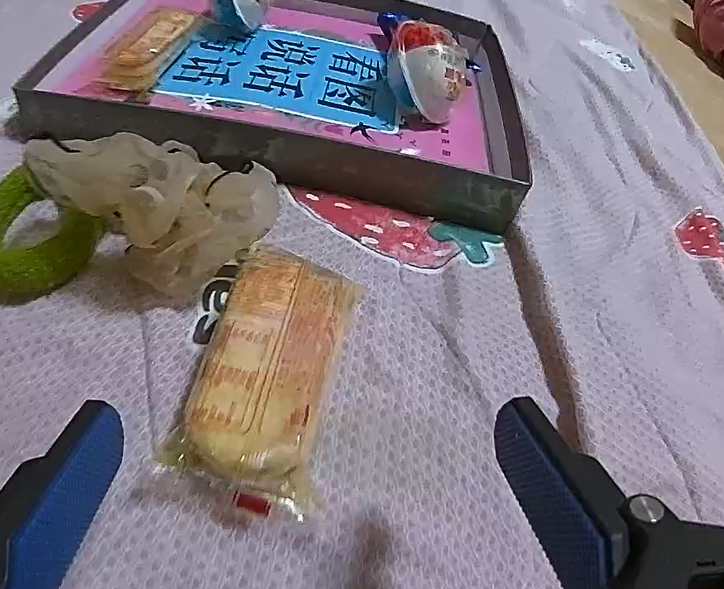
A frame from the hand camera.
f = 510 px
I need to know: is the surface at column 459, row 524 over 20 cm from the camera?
no
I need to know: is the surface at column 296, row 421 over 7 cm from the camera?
yes
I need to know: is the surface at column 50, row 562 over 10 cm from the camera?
no
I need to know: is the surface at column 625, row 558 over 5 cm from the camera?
yes
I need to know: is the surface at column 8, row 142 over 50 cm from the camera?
no
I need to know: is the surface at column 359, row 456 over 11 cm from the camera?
yes
